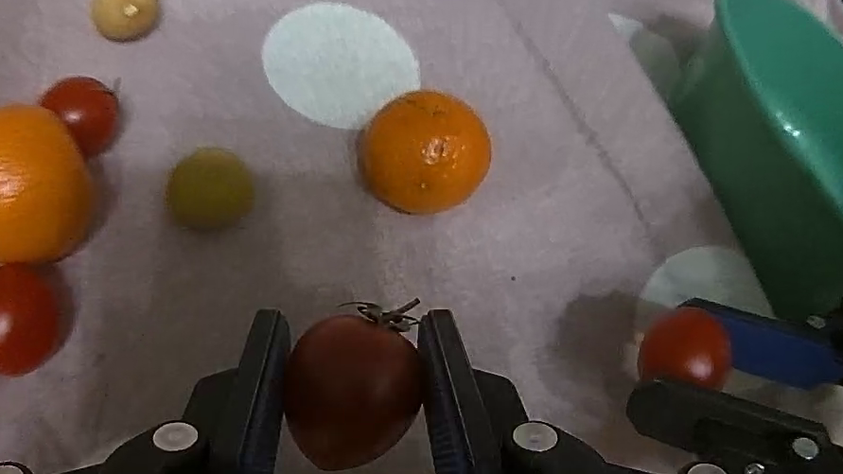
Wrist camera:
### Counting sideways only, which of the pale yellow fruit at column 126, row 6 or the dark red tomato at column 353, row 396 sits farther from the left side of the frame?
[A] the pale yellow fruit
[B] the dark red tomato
[B]

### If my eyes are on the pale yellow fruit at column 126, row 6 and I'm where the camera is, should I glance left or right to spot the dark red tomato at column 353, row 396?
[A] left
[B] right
[B]

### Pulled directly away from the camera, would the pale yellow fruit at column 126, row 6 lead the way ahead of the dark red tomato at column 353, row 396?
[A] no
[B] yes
[B]

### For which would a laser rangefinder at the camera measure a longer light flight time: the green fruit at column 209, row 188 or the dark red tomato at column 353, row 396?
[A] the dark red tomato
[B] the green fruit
[B]

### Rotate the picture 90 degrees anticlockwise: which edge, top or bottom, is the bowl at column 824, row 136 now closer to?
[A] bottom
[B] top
[B]

